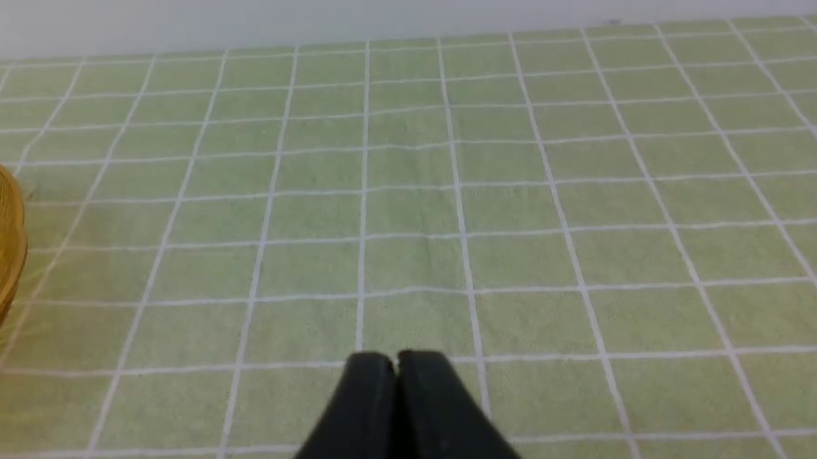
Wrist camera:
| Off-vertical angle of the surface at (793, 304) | 90° |
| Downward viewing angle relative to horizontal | 38° |
